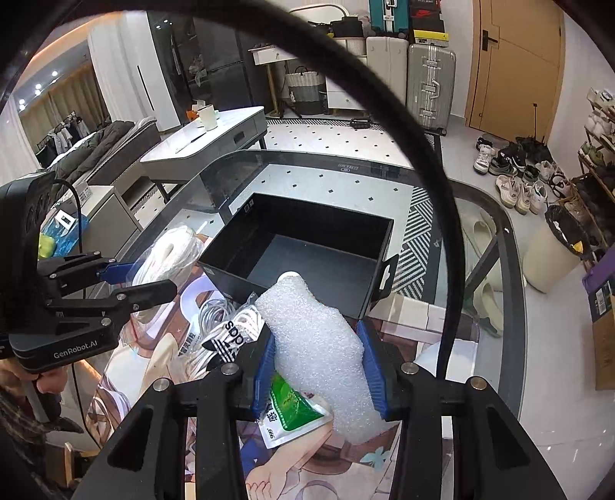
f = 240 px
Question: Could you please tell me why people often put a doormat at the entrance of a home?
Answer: It lets people wipe dirt and moisture off their shoes before they come inside.

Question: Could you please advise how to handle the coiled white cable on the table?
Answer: Keep it coiled; avoid snagging it.

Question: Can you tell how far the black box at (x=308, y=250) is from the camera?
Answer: 31.1 cm

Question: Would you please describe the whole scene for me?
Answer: Two black grippers work over a glass-topped table in a lived-in room, and the nearer one holds a pale, bubbly-textured wrapped item. An open black box, coiled white cables and a green-and-white packet are on the table. Behind it are a white desk, suitcases, a brown door and many pairs of shoes.

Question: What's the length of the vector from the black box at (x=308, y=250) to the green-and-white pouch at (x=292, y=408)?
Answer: 19.5 cm

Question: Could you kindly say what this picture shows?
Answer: A gripper holds a whitish, bubbly-textured item above a cluttered glass table with an open black box, in a room with suitcases and shoes in the background.

